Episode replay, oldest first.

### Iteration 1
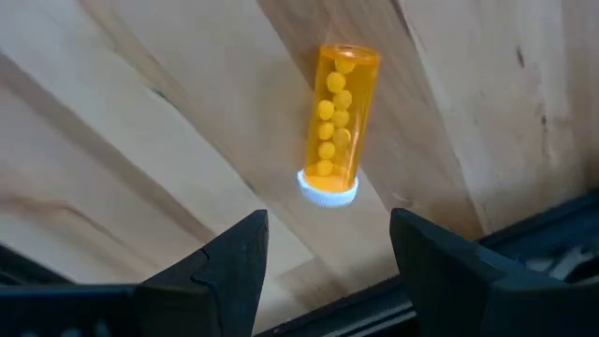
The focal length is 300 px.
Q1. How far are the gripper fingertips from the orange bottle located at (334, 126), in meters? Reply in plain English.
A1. Close to 0.043 m.


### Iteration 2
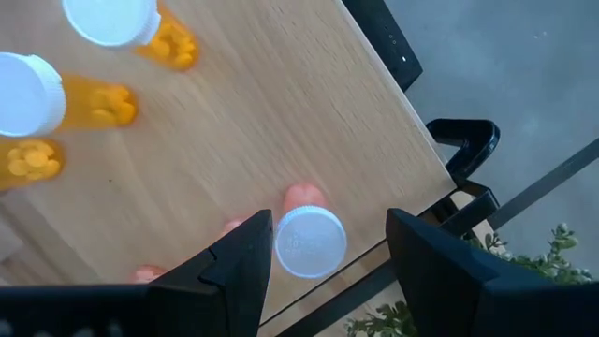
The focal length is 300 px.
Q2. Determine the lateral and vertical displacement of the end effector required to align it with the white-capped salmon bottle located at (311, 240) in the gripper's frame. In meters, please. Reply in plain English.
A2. About 0.008 m to the left and 0.029 m down.

